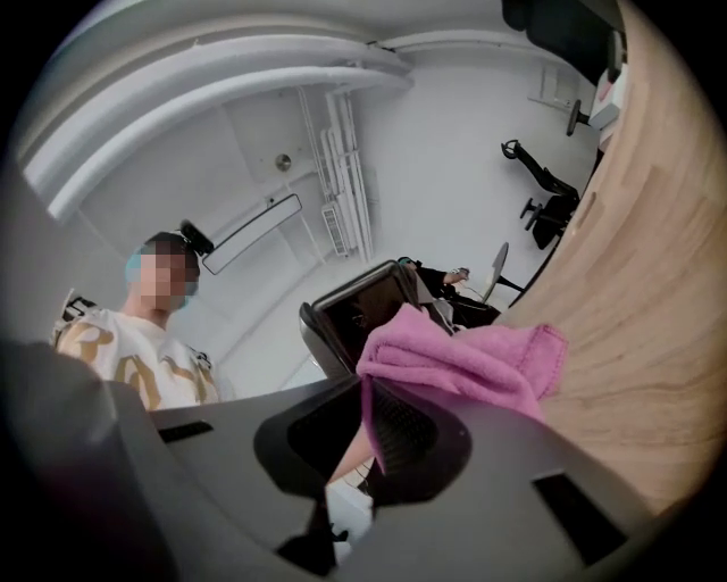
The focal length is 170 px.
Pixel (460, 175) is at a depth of 1.56 metres.
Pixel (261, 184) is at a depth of 1.74 metres.
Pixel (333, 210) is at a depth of 2.26 metres.
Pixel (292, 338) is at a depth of 2.61 metres.
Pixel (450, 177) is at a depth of 1.65 metres.
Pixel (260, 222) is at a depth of 1.54 metres.
